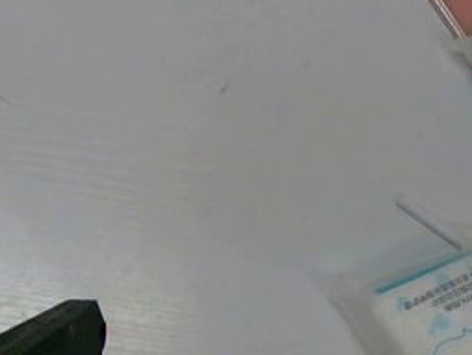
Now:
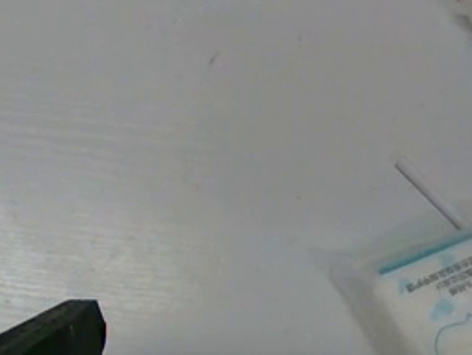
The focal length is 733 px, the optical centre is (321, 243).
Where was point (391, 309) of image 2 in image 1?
[389, 326]
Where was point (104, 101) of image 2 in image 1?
[120, 125]
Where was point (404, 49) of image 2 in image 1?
[403, 82]
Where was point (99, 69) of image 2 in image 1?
[116, 95]
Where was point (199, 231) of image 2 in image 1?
[208, 249]
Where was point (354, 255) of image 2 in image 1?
[355, 275]
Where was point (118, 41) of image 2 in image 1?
[134, 70]
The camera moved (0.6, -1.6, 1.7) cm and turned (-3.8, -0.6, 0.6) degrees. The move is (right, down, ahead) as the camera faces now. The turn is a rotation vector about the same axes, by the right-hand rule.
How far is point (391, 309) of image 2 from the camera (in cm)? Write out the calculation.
Same point in image 1: (389, 326)
Lens distortion: small
With the camera's turn undone = (389, 326) rotated by (3.8, 0.6, -0.6) degrees = (397, 276)
Parallax in y = 276 - 309 = -33 px
Pixels from centre = 276 - 243 = 33 px
Depth = (focal length · move down - pixels from centre · move ahead) / parallax = (733 · (-1.6) - 33 · 1.7) / (-33) = (-1172.8 - 56.1) / (-33) = -1228.9 / (-33) = 37.2 cm
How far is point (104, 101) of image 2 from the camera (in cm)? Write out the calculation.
Same point in image 1: (120, 125)
Lens distortion: small
With the camera's turn undone = (120, 125) rotated by (3.8, 0.6, -0.6) degrees = (124, 77)
Parallax in y = 77 - 101 = -24 px
Pixels from centre = 77 - 243 = -166 px
Depth = (focal length · move down - pixels from centre · move ahead) / parallax = (733 · (-1.6) - (-166) · 1.7) / (-24) = (-1172.8 - (-282.2)) / (-24) = -890.6 / (-24) = 37.1 cm
